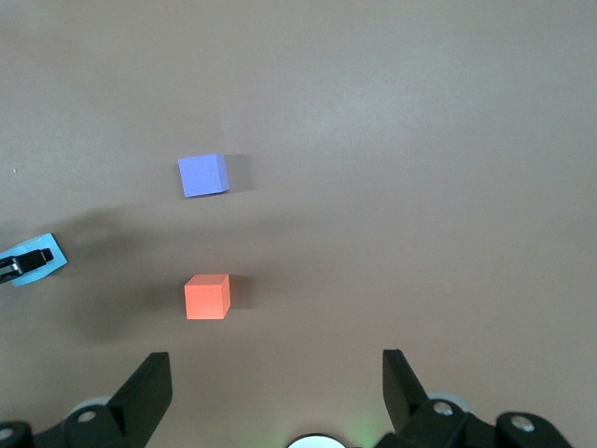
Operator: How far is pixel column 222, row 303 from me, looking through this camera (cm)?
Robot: Roughly 60.2 cm
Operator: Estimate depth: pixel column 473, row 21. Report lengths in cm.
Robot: Roughly 56.4 cm
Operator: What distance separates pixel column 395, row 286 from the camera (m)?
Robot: Roughly 0.652 m
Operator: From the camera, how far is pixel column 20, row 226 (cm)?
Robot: Roughly 64.7 cm
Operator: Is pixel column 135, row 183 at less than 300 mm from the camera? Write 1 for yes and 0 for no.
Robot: 0
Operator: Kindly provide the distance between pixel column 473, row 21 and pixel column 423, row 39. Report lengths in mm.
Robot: Roughly 81 mm
